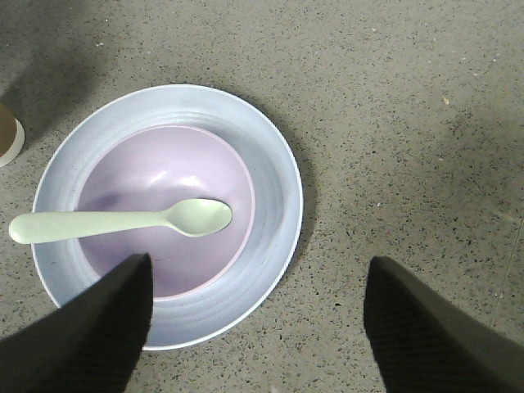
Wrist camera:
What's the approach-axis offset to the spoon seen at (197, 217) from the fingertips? approximately 7.9 inches
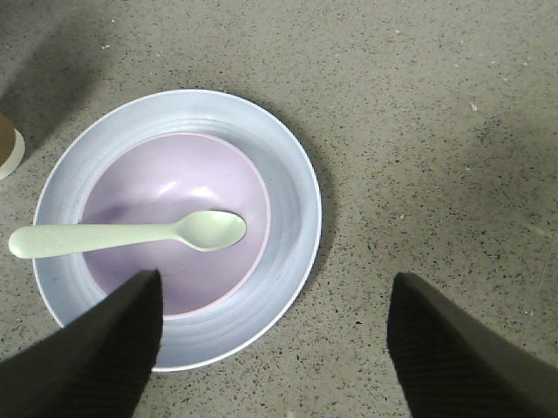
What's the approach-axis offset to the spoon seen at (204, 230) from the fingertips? approximately 7.9 inches
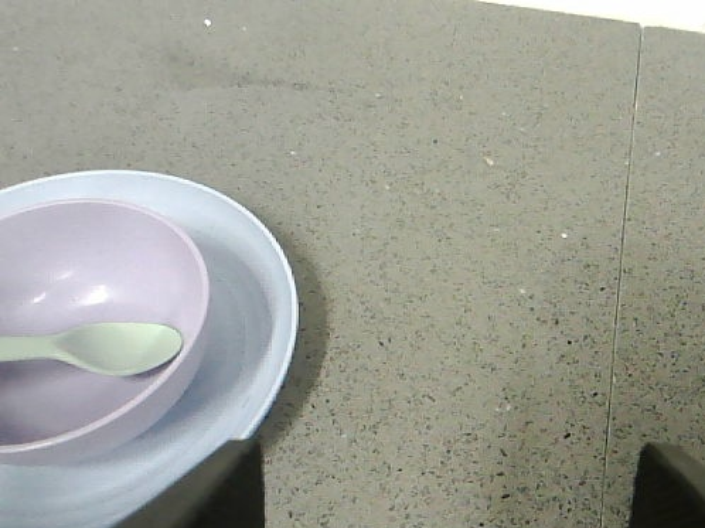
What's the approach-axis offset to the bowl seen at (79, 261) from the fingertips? approximately 9.8 inches
